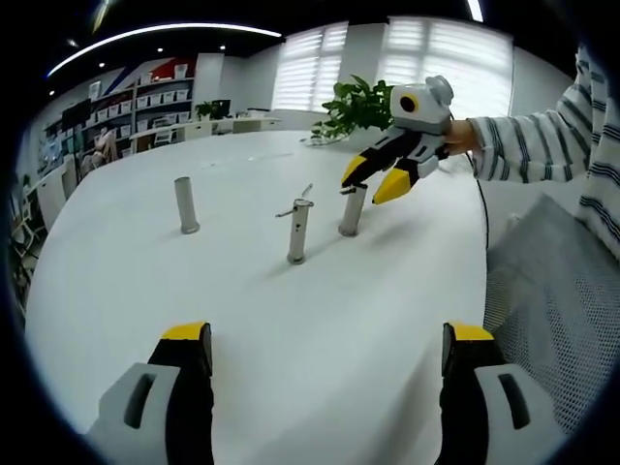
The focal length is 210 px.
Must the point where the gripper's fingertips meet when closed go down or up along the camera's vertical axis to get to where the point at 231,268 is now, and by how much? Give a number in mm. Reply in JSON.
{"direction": "up", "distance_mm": 28}

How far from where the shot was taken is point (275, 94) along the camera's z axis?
3276 mm

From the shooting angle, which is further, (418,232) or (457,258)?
(418,232)

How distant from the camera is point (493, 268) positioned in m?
0.253

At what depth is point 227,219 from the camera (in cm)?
24.5

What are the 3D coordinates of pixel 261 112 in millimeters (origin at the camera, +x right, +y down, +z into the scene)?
(-1130, -2226, 3090)

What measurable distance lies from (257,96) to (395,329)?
16.083ft

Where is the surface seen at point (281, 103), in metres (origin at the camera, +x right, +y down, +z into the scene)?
(-0.809, -2.547, 3.266)

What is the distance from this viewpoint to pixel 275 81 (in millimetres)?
3150

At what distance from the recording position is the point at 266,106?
11.507 feet

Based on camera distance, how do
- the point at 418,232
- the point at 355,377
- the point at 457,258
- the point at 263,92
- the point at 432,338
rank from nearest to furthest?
the point at 355,377, the point at 432,338, the point at 457,258, the point at 418,232, the point at 263,92

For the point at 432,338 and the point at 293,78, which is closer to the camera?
the point at 432,338

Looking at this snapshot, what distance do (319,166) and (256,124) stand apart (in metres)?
2.965

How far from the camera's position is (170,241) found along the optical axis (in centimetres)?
18.9

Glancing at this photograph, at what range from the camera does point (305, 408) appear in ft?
0.297

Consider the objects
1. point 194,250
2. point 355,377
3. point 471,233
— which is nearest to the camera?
point 355,377

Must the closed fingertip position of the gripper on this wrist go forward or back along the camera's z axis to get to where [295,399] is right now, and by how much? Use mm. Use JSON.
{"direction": "back", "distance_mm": 21}

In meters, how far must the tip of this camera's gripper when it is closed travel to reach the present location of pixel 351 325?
0.039

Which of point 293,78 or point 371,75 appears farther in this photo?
point 293,78

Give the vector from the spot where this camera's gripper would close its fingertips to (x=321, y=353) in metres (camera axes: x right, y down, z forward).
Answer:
(-0.005, 0.022, 0.010)

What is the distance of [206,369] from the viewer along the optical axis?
0.063 m

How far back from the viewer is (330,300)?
167mm

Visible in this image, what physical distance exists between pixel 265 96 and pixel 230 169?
4.215 meters

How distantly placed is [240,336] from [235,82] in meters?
5.584

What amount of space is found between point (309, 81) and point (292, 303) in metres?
3.687

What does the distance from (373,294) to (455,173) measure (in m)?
1.236

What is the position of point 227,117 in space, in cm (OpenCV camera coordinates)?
(-165.1, -202.8, 279.4)
